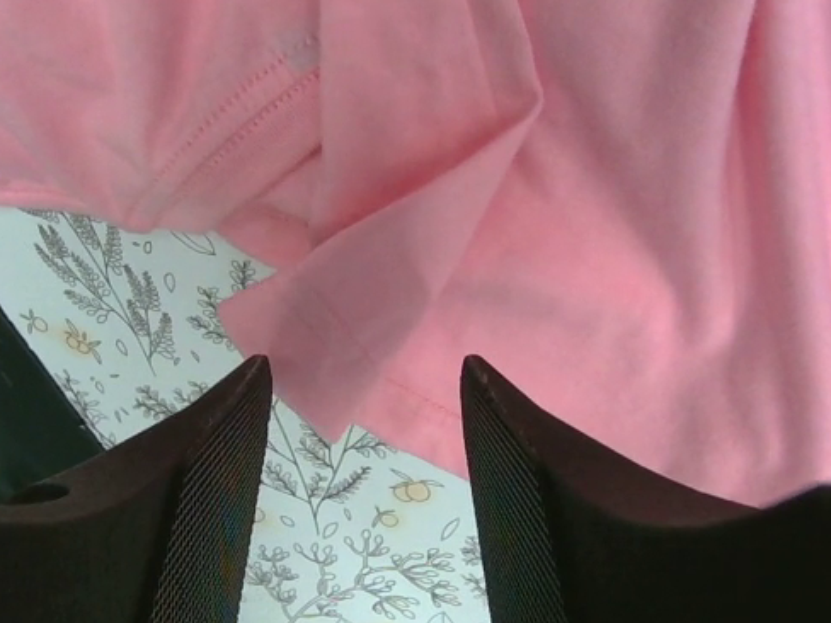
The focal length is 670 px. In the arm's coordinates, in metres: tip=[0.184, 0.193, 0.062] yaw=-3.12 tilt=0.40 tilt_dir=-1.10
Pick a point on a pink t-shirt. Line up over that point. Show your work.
Pink t-shirt: pixel (591, 123)
Spot straight below the gripper: (381, 314)
Error right in the image ≈ 0.044 m
Error up in the image ≈ 0.049 m
Image right, in the arm's axes = (cos(yaw), sin(yaw)) = (cos(-3.12), sin(-3.12)) = (-1.000, -0.022)
Image up, in the arm's axes = (-sin(yaw), cos(yaw)) = (0.022, -1.000)
Move = error right × image right + error up × image up = 0.044 × (-1.000, -0.022) + 0.049 × (0.022, -1.000) = (-0.043, -0.050) m
Target = tip + move = (0.184, 0.193) + (-0.043, -0.050) = (0.141, 0.143) m
Length of the move = √((-0.043)² + (-0.050)²) = 0.066 m
Lined up before the move (within 0.02 m)? 0.066 ≥ 0.02, so no
